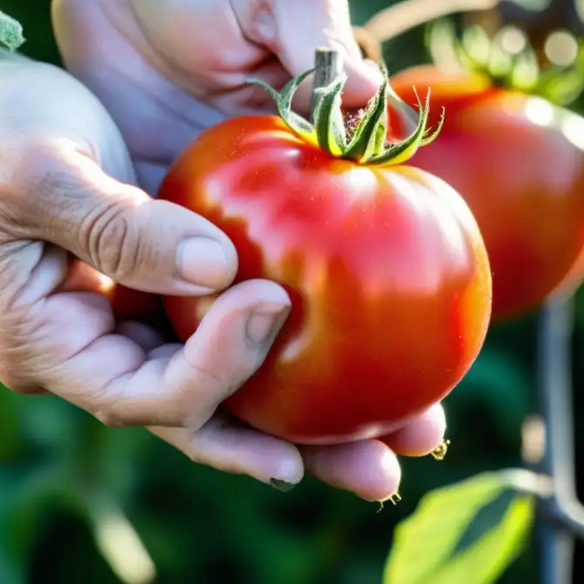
* **the tomato stem at column 364, row 130 measured length:** 0.052 m
* **grip width for the ripe tomato at column 339, row 276:** 0.092 m
